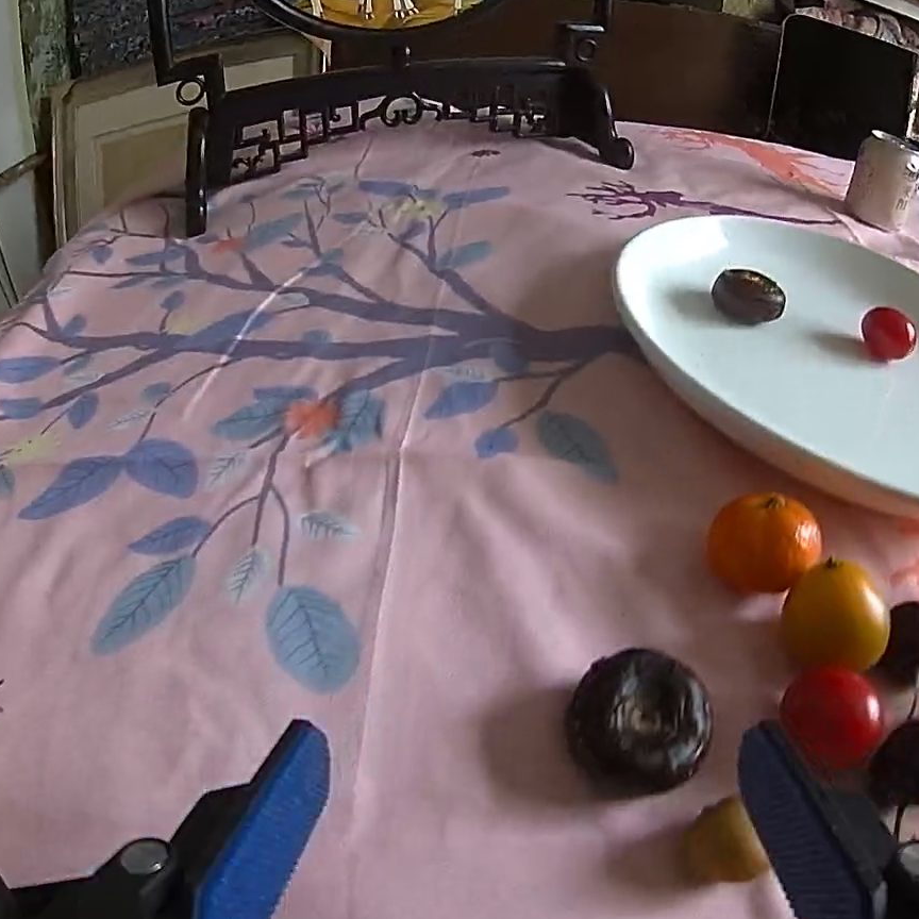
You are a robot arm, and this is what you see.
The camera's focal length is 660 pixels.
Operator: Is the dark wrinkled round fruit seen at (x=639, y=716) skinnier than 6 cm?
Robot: Yep.
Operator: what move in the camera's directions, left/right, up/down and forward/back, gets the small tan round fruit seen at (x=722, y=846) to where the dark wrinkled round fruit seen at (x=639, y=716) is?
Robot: Left by 1.8 cm, up by 2.9 cm and forward by 2.2 cm.
